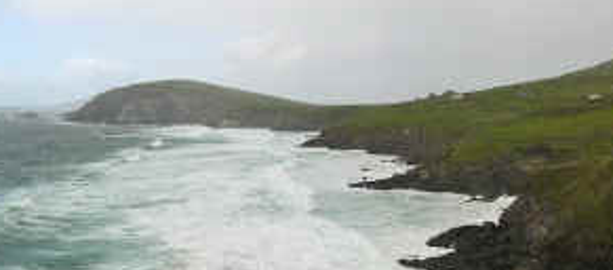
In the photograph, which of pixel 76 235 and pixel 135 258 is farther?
pixel 76 235

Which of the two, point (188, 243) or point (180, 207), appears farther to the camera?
point (180, 207)

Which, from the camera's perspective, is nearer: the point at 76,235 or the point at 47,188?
the point at 76,235

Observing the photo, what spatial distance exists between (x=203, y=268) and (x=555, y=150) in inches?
1534

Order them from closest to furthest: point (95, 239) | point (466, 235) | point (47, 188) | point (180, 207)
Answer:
point (466, 235)
point (95, 239)
point (180, 207)
point (47, 188)

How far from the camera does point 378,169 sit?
74.2 m

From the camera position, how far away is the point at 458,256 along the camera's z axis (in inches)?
1245

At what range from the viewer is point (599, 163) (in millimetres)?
32209

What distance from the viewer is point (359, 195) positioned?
55.1m

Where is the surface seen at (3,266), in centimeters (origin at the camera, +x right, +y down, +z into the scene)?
(-1690, 772, 3723)

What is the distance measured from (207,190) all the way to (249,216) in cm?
1498

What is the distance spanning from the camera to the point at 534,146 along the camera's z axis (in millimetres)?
58755

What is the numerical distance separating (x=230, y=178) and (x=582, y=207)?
49.7 m

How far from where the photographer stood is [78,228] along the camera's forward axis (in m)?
46.3

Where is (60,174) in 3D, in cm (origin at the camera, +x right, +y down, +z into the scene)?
(-3090, 529, 8284)

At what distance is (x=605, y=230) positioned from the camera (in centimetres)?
2350

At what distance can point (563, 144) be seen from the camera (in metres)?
56.9

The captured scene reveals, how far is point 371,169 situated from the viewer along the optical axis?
74.6 m

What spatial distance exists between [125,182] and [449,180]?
3740 cm

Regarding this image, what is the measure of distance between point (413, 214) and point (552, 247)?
2028cm

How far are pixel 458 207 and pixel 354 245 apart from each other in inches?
546

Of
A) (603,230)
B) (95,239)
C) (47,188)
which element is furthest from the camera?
(47,188)

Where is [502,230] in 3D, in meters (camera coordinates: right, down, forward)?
(12.25, 6.02, 33.35)
